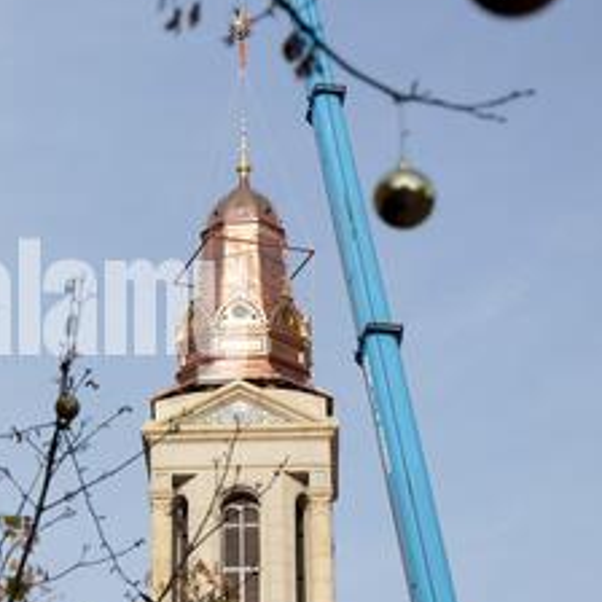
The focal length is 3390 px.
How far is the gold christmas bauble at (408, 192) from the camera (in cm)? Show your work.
Edge pixels: (405, 161), (405, 230)
True size ≈ 15.3 cm
Size in the image = 230 − 161 = 69 px
Depth = focal length × true size / size in the image = 3390 × 15.3 / 69 = 751.7 cm
